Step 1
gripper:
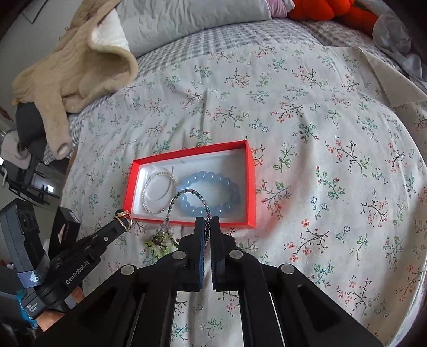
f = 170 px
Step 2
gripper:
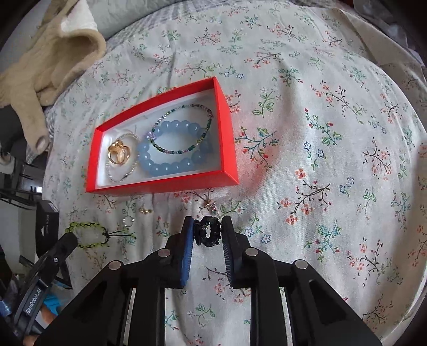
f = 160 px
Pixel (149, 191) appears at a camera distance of 177mm.
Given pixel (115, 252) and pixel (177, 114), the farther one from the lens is pixel (115, 252).
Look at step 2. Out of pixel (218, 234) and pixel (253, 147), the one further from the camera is pixel (253, 147).
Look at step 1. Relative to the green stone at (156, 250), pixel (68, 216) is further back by 90mm.
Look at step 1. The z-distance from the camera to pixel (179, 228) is 238mm.
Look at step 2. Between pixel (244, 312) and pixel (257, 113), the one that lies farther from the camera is pixel (257, 113).
